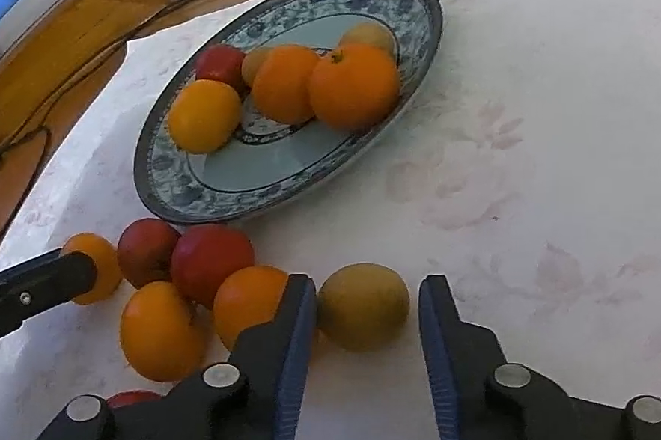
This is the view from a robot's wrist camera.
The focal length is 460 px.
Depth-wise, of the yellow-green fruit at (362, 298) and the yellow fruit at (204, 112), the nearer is the yellow-green fruit.
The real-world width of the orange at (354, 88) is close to 3.6 cm.
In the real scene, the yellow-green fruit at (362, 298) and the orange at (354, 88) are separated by 7.7 cm, point to point.
